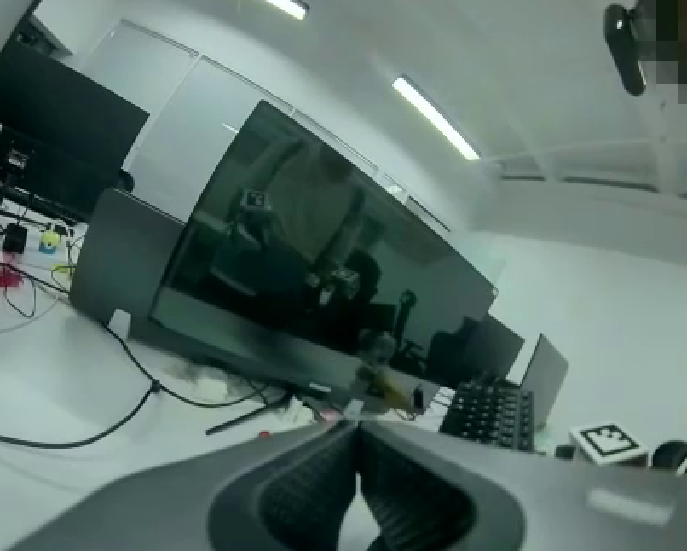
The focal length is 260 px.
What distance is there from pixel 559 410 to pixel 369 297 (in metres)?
2.60

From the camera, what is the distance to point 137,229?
38.9cm

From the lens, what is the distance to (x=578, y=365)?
5.864 ft

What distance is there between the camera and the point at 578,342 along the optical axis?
6.179ft

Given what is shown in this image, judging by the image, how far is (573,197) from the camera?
8.353 ft

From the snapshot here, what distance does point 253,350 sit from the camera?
39.0 cm

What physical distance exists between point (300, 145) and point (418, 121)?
359.0 centimetres

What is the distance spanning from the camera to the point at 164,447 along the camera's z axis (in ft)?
0.87

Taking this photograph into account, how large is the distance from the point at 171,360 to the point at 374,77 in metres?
3.71

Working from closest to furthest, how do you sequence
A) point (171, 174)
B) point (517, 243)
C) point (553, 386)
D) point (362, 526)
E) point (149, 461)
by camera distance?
point (149, 461) → point (362, 526) → point (553, 386) → point (171, 174) → point (517, 243)

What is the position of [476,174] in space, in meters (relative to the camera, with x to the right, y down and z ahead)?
(2.057, -1.600, 3.627)

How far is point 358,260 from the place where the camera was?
0.42m

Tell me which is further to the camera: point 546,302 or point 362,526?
point 546,302

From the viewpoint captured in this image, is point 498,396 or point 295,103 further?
point 295,103

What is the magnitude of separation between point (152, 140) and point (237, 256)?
2945mm

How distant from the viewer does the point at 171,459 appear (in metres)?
0.25

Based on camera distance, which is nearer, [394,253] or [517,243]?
[394,253]

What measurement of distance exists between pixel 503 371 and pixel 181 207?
10.054 feet

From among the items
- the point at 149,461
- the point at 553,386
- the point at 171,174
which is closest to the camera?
the point at 149,461

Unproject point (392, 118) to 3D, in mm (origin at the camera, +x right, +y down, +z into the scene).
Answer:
(628, -2058, 3066)

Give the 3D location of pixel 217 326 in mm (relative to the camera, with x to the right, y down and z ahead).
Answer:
(-191, 75, 362)

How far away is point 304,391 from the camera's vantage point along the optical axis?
1.806ft

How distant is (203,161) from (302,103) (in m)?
1.29
